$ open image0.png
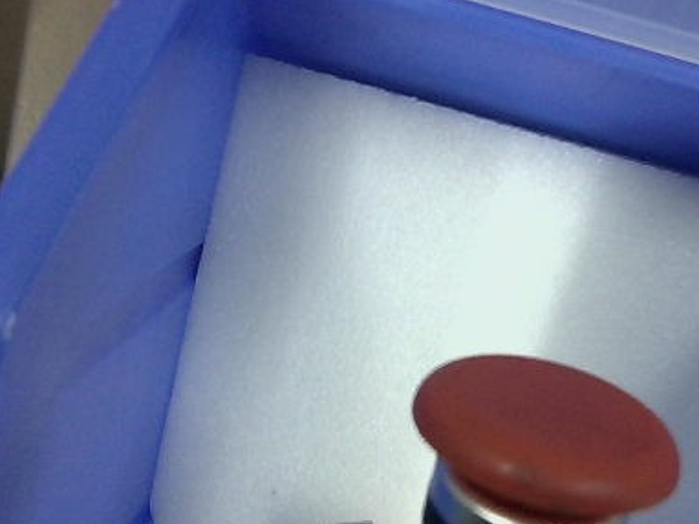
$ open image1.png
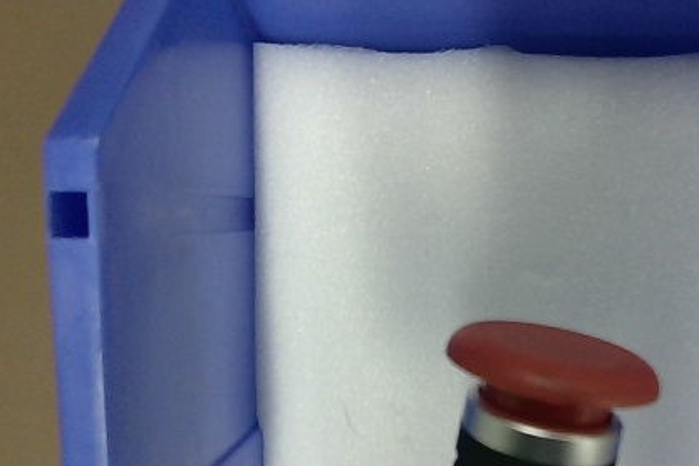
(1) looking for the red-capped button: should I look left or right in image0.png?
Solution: right
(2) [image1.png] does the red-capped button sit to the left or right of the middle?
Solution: right
